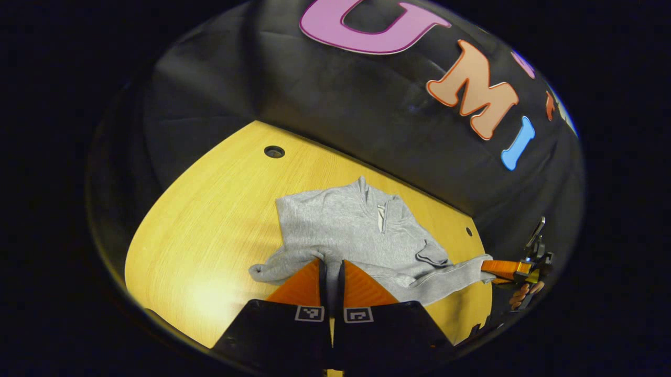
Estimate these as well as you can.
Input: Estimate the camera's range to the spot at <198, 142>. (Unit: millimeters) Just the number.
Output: 349
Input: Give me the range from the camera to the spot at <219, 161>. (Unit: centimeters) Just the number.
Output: 30.9
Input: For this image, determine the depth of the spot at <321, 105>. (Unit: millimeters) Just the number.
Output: 352
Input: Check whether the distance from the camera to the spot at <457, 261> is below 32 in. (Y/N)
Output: Y
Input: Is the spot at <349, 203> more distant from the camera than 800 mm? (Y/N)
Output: N
